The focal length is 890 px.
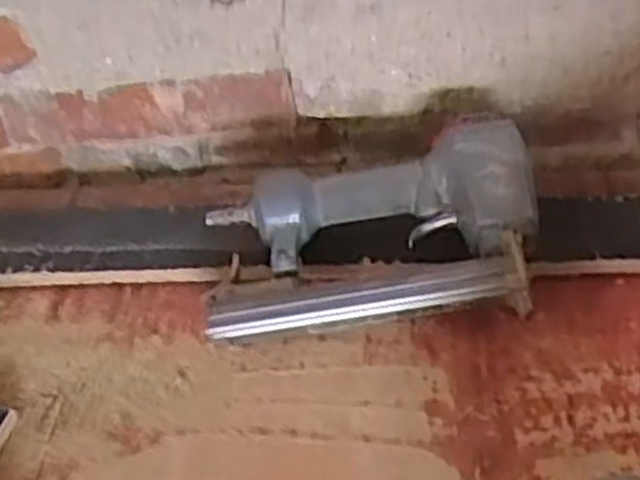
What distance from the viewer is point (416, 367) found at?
592mm

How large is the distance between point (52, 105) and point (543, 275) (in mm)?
418

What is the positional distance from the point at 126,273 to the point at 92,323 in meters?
0.045

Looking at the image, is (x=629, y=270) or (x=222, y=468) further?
(x=629, y=270)

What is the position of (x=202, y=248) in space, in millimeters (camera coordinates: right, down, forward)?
(-88, 6, 672)

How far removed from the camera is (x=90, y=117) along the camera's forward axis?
0.753 metres

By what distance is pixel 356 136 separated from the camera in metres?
0.759

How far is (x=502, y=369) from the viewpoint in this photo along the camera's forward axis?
0.587m

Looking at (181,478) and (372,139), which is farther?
(372,139)

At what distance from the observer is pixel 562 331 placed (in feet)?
1.990

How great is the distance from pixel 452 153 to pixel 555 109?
0.477ft

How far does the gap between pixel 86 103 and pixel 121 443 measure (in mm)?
300

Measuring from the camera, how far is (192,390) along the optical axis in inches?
23.70

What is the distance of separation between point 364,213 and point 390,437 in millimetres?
174

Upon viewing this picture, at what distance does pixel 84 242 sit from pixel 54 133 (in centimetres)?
13.0

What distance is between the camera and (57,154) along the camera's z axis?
0.797 meters

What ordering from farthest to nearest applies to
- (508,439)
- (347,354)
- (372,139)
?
(372,139), (347,354), (508,439)

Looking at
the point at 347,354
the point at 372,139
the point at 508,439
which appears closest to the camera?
the point at 508,439

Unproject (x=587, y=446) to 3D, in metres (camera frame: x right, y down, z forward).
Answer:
(0.163, 0.126, 0.537)

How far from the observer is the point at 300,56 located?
0.684 meters

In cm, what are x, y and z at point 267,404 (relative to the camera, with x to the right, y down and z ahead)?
(-3.4, 10.7, 58.3)

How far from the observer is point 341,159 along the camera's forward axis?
77.5 centimetres
